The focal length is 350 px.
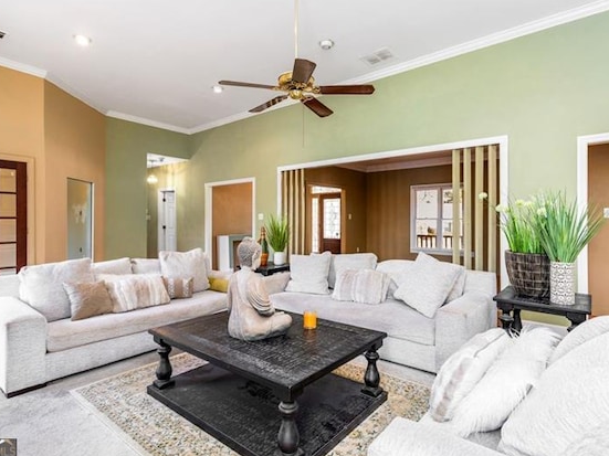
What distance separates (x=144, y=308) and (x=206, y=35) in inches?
117

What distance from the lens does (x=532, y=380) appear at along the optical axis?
1260 millimetres

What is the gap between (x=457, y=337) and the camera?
2.72 m

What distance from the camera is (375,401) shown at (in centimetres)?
236

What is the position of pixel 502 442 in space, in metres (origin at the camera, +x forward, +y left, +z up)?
(1.15, -0.65, -0.70)

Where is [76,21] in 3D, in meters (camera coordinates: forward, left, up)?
(3.57, 2.35, 2.14)

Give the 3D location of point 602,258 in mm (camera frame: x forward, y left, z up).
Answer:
(4571, -3891, -402)

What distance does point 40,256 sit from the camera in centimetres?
488

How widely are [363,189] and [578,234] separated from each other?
627 centimetres

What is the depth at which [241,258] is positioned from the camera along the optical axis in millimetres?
2398

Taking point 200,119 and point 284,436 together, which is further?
point 200,119

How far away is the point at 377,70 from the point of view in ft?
15.3

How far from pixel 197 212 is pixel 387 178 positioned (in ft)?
15.1

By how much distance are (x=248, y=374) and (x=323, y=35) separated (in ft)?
11.6

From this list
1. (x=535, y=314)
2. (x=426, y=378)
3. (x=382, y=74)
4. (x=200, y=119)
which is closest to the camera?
(x=426, y=378)

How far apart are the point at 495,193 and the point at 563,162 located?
696 millimetres

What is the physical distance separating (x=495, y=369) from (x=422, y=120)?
12.1 feet

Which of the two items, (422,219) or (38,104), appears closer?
(38,104)

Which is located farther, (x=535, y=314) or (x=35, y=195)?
(x=35, y=195)

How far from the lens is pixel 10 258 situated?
4.74 metres

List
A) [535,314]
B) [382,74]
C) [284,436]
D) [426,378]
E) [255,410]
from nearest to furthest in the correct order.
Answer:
[284,436], [255,410], [426,378], [535,314], [382,74]

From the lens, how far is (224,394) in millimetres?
2439

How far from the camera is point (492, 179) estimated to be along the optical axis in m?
4.00
